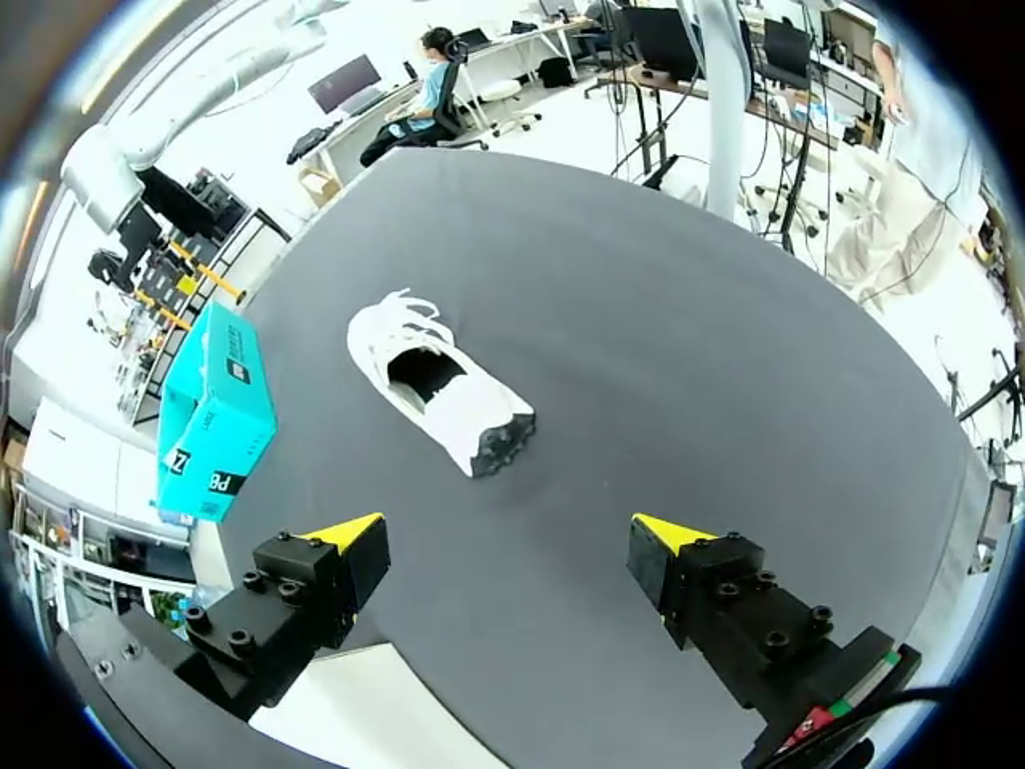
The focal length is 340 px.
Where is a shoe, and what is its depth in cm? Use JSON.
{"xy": [457, 412], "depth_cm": 26.4}
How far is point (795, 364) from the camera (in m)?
0.262
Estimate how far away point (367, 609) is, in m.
0.309
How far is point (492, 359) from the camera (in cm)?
38.2
